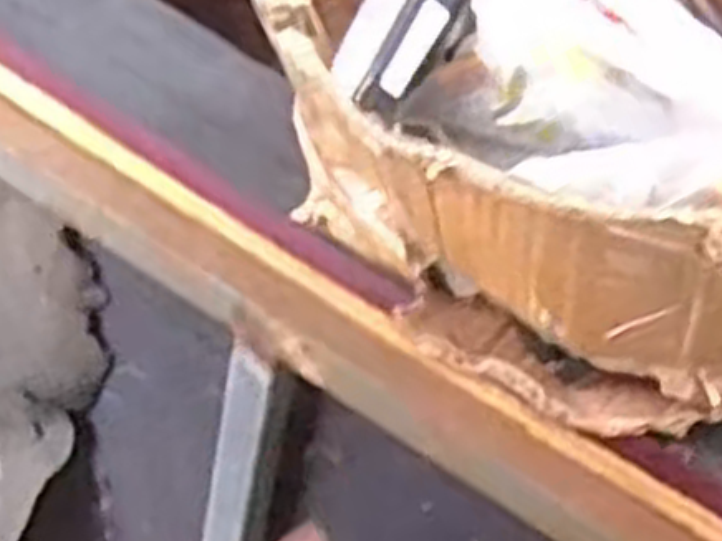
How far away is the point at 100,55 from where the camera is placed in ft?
1.922

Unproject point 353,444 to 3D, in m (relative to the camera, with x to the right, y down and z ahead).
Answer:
(-0.003, 0.071, 0.518)

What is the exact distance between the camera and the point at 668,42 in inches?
16.80

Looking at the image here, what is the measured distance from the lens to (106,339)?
1.895 feet

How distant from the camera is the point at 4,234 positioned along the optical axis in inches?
22.52

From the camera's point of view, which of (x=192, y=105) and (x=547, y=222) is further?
(x=192, y=105)

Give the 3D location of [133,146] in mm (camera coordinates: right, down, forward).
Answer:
(-90, -49, 532)

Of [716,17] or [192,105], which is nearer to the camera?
[716,17]

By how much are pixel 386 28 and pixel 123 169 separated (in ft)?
0.442

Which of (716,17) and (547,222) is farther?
(716,17)

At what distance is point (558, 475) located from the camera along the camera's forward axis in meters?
0.439

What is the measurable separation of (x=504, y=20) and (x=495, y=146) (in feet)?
0.143

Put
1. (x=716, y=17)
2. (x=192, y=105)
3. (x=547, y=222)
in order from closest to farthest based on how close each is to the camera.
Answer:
(x=547, y=222)
(x=716, y=17)
(x=192, y=105)

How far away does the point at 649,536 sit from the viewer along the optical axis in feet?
1.397

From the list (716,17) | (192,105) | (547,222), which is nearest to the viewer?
(547,222)

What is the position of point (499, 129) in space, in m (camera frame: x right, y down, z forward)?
(0.049, -0.049, 0.443)

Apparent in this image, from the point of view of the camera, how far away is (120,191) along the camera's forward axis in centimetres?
50.5

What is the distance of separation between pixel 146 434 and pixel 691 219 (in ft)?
1.020

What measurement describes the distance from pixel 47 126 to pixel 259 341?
0.126m

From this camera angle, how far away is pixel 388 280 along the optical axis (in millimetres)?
502

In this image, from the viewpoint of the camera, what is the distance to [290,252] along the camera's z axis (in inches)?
19.87

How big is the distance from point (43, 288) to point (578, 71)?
10.50 inches

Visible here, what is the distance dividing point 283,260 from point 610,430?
0.460ft
